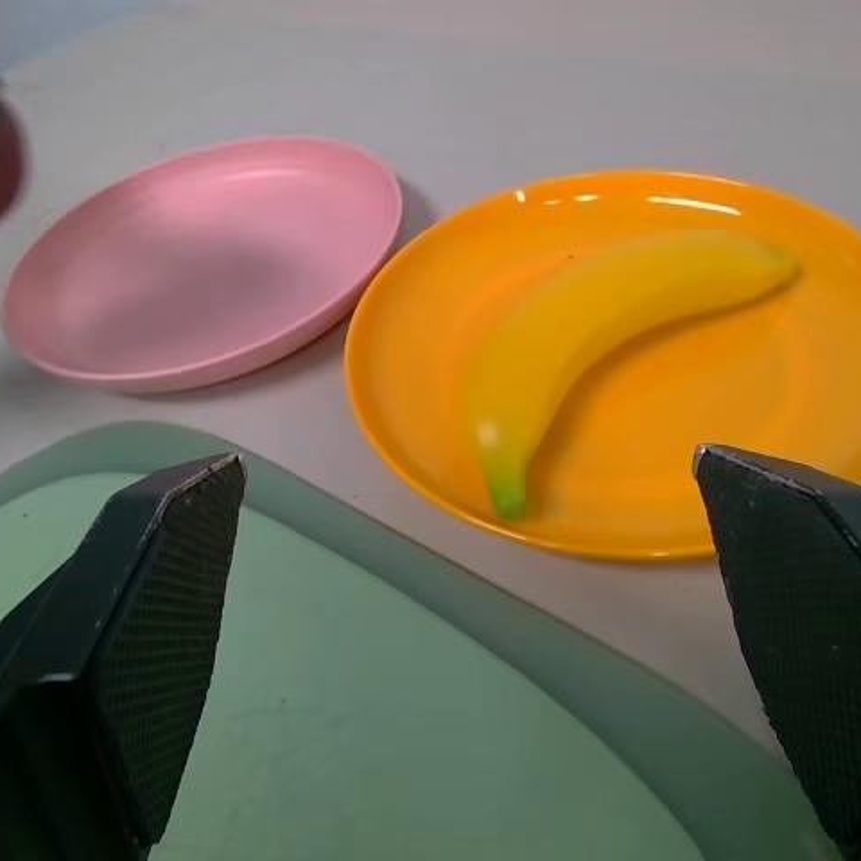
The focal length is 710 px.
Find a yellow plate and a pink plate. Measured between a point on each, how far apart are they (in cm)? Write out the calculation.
Yellow plate: pixel (815, 375), depth ≈ 23.1 cm
Pink plate: pixel (228, 252), depth ≈ 36.7 cm
Offset across the image ≈ 23.8 cm
Depth offset = 36.7 − 23.1 = 13.6 cm
Total distance = √(offset across the image² + depth offset²) = √(23.8² + 13.6²) = 27.4 cm
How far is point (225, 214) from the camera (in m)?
0.394
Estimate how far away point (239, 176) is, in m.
0.416
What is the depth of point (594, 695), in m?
0.183
